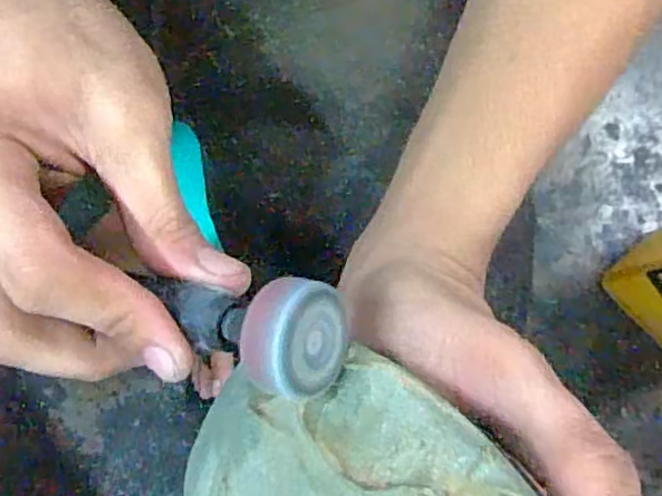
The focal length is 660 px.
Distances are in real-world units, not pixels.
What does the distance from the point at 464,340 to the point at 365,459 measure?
1.71 inches

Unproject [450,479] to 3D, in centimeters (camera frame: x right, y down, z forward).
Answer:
(2.7, 5.5, 15.6)

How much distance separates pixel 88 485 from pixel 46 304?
0.716 metres

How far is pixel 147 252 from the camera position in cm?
20.6

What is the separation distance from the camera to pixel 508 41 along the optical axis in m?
0.247

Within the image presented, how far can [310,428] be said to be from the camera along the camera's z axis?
0.187 metres

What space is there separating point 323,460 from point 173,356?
0.169 ft

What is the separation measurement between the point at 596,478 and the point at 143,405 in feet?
2.453

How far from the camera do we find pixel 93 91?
0.201 meters

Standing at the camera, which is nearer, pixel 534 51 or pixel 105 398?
pixel 534 51

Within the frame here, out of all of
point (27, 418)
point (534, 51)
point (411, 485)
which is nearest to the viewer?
point (411, 485)

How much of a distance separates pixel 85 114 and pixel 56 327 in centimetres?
6.6

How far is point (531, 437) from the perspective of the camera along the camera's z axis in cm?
16.8

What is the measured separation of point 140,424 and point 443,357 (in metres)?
0.717

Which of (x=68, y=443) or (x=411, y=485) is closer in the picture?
(x=411, y=485)

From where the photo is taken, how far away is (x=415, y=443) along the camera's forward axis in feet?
0.537

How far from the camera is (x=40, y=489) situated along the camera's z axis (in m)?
0.771

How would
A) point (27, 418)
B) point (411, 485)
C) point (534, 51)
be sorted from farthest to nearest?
point (27, 418)
point (534, 51)
point (411, 485)

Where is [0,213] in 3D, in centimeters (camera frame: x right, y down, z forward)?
(-8.9, -0.9, 17.1)

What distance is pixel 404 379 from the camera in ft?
0.572

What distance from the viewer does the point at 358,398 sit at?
0.179 metres

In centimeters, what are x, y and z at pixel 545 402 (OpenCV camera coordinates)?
(5.3, 4.0, 17.2)
